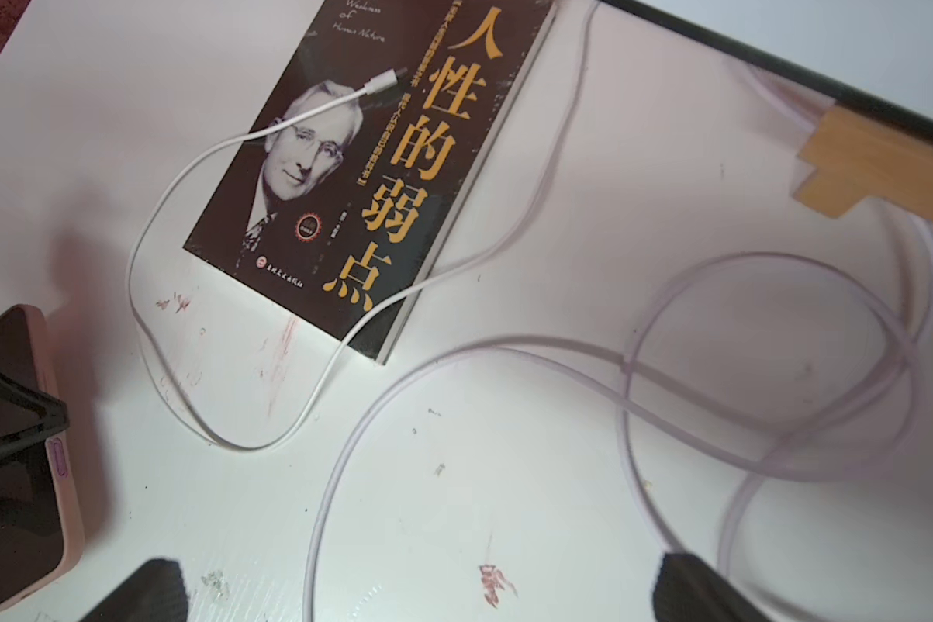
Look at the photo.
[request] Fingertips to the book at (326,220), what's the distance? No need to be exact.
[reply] Roughly 9 in
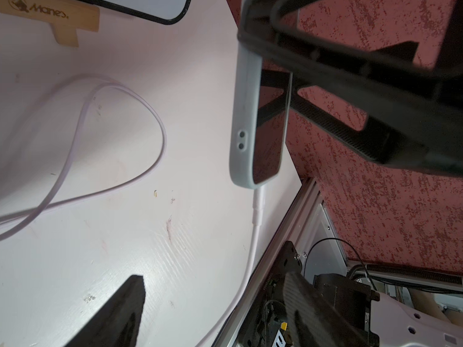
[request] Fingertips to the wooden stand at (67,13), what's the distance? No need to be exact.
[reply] Roughly 9 in
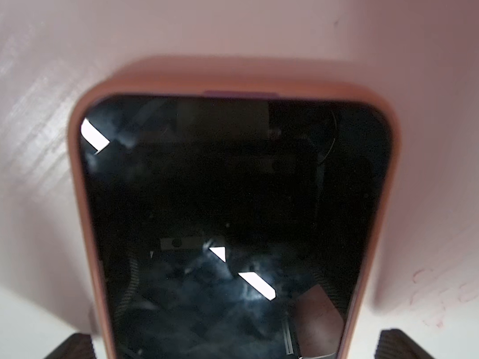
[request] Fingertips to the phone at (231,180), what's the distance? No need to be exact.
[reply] Roughly 2 in
